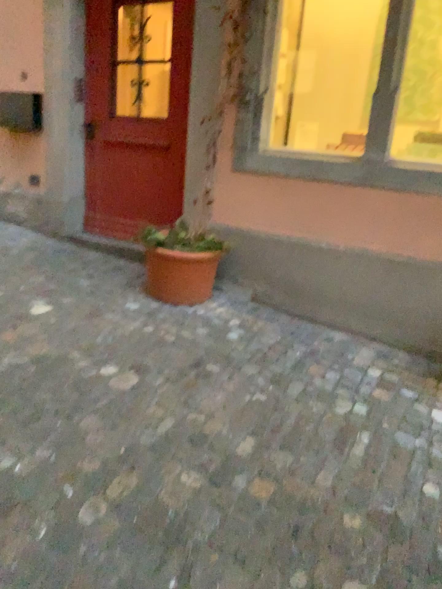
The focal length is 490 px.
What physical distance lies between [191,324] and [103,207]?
1.69 metres

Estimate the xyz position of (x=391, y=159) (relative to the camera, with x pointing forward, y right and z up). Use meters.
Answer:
(2.91, 1.01, 0.76)

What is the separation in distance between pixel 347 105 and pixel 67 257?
2.37m

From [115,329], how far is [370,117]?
1885mm

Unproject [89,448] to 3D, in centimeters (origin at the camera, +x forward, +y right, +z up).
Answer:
(176, -47, -57)

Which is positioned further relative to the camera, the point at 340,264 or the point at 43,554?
the point at 340,264

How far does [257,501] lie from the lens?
1.63 metres

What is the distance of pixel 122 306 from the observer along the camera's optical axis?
300 centimetres

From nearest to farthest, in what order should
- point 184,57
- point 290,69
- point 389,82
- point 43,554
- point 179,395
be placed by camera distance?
1. point 43,554
2. point 179,395
3. point 389,82
4. point 184,57
5. point 290,69

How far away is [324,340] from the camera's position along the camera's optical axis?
292cm

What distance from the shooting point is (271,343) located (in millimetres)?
2799

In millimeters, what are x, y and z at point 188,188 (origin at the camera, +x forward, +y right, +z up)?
(3396, -216, 686)

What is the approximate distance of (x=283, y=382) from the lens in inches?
94.7

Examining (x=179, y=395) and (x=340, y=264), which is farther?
(x=340, y=264)

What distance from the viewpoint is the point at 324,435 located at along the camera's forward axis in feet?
6.68

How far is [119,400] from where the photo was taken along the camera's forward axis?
206cm

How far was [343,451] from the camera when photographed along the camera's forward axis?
195 cm

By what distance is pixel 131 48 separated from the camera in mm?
4637

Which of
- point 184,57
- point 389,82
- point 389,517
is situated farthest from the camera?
point 184,57

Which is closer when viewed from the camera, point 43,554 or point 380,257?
point 43,554

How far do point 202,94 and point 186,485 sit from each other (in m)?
2.50

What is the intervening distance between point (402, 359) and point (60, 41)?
10.9ft

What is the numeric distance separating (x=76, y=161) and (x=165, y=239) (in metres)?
1.31
